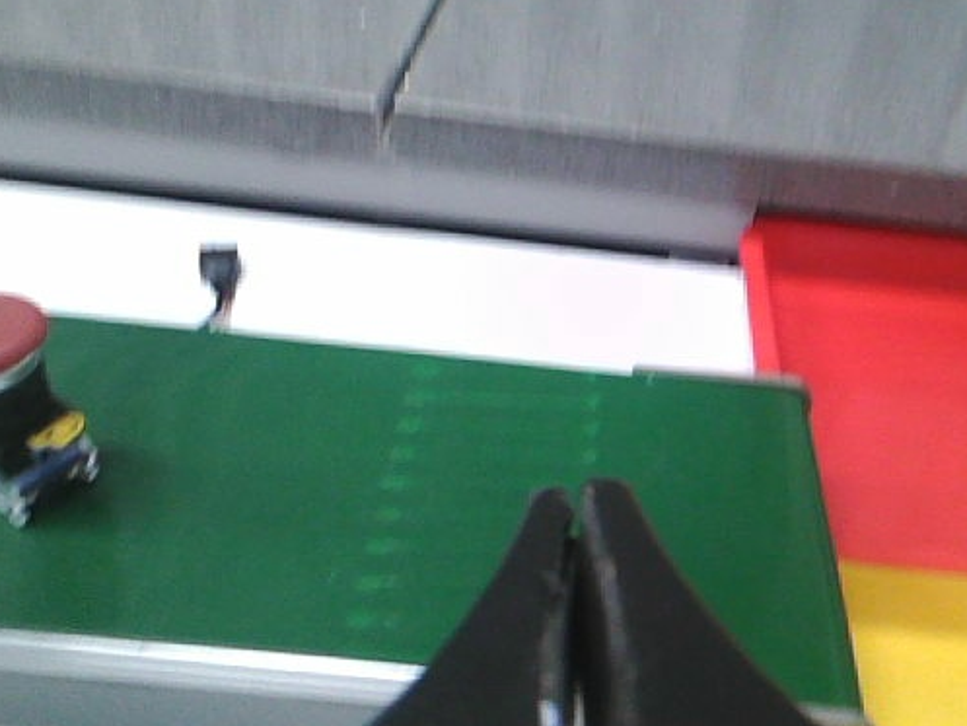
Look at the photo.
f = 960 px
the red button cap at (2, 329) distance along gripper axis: 7.0 inches.
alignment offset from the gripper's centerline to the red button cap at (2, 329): 7.1 inches to the left, then 1.7 inches down.
